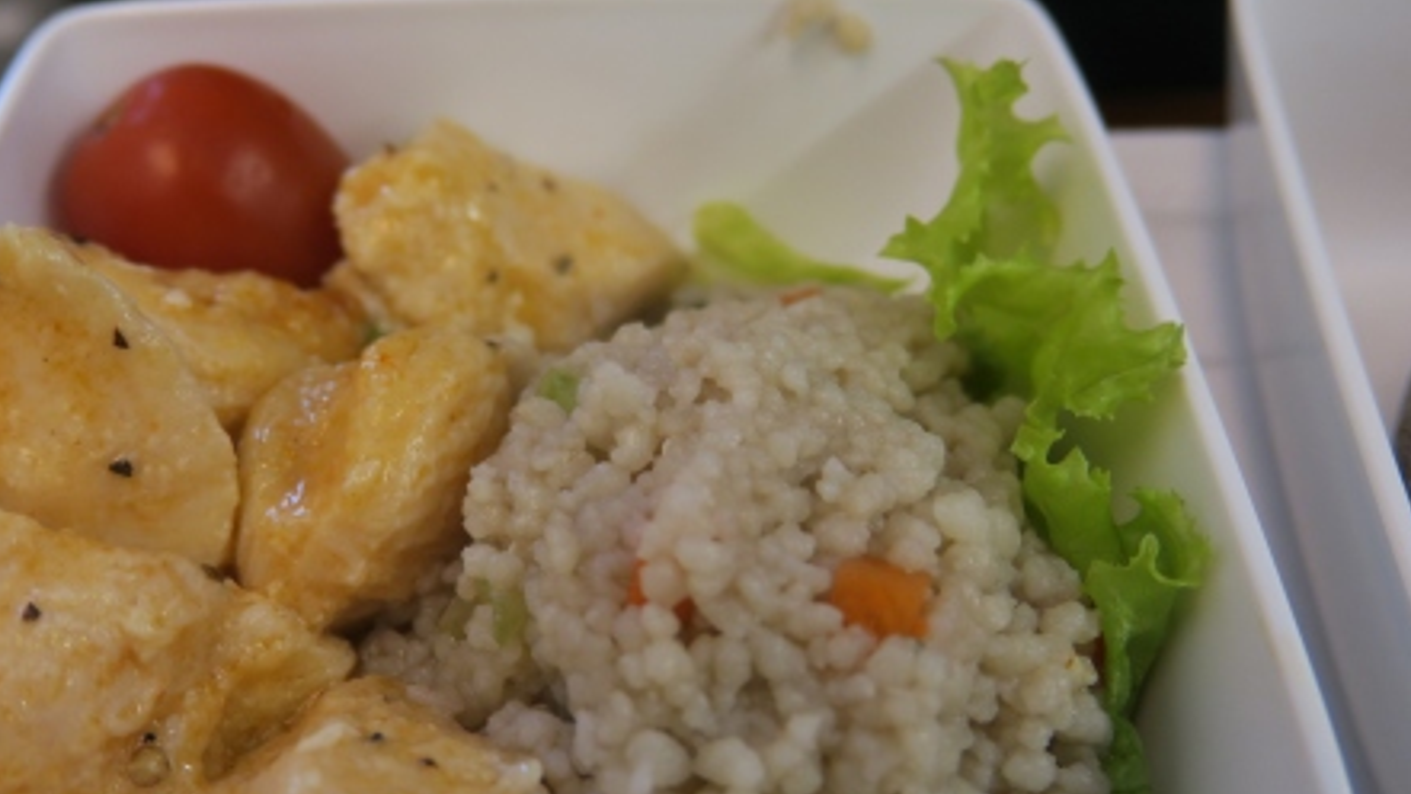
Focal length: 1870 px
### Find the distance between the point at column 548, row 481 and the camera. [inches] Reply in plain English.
The distance between the lens and the point at column 548, row 481 is 6.0in.

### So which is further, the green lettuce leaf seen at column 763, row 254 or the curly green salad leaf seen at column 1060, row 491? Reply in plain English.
Looking at the green lettuce leaf seen at column 763, row 254 and the curly green salad leaf seen at column 1060, row 491, the one further back is the green lettuce leaf.

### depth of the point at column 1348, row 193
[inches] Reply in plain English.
Relative to the camera, the point at column 1348, row 193 sits at a depth of 8.2in.

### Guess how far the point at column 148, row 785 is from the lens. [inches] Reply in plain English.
Along the camera's viewing axis, the point at column 148, row 785 is 5.8in out.

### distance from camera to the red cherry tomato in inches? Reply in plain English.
The range from the camera to the red cherry tomato is 7.2in.

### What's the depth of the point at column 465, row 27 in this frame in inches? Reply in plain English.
The camera is separated from the point at column 465, row 27 by 7.7in.

